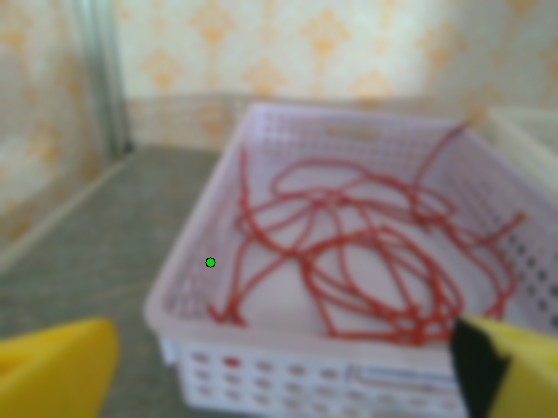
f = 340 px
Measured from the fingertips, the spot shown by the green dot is 137 mm away.
